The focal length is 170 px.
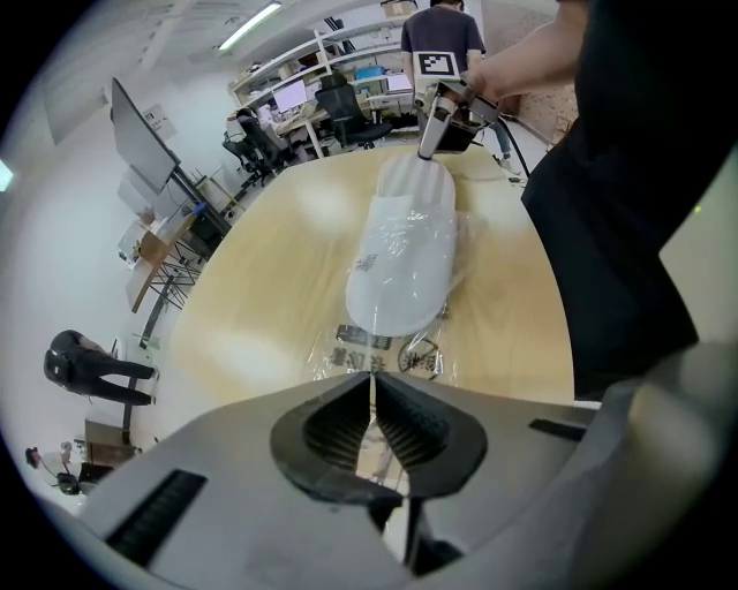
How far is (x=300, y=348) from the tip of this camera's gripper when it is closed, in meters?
0.107

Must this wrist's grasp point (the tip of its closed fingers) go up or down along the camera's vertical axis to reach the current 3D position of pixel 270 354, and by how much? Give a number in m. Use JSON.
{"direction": "down", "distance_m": 0.024}

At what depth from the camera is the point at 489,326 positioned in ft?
0.474

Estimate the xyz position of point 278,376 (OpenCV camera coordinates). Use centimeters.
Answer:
(-10.0, 9.6, 16.3)

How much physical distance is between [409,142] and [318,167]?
2.767 m

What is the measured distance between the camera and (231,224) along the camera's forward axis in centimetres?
218.9

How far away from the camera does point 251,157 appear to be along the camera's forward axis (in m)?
2.048

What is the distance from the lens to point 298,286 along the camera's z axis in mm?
219

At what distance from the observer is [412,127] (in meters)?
2.147

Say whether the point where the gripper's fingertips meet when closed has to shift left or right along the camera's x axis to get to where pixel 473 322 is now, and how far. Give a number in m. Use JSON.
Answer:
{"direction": "right", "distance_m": 0.089}

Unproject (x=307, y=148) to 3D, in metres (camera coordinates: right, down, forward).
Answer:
(-1.079, -2.369, 2.393)

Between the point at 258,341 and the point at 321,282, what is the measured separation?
0.109m

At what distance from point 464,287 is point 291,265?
0.228 meters

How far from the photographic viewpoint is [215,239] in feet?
5.826

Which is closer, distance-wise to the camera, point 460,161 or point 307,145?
point 460,161

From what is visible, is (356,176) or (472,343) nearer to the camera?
(472,343)

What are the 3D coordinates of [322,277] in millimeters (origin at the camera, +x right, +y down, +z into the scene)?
(-62, -13, 217)

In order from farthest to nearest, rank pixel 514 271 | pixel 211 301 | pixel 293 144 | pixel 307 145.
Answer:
pixel 307 145 → pixel 293 144 → pixel 211 301 → pixel 514 271

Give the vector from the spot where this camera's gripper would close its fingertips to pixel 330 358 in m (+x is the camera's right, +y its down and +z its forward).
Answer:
(-0.048, 0.017, 0.051)

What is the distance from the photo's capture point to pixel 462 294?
0.165 meters

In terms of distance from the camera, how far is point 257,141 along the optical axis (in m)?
1.576

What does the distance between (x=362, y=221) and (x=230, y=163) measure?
3946 mm

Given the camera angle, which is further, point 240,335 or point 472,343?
point 240,335

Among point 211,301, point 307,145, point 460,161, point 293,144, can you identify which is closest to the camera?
point 211,301

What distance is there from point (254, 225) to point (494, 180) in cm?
50.3

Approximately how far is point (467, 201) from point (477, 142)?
9.509 feet

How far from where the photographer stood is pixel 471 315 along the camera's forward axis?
154 mm
